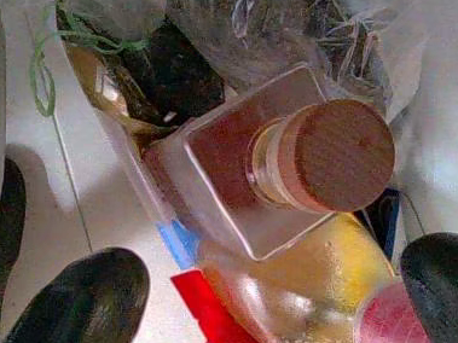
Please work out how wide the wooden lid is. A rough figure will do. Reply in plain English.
To fit around the wooden lid, the fingers should spread 3 cm.

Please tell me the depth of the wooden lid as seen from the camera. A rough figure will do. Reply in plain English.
The wooden lid has a depth from the camera of 12 cm.

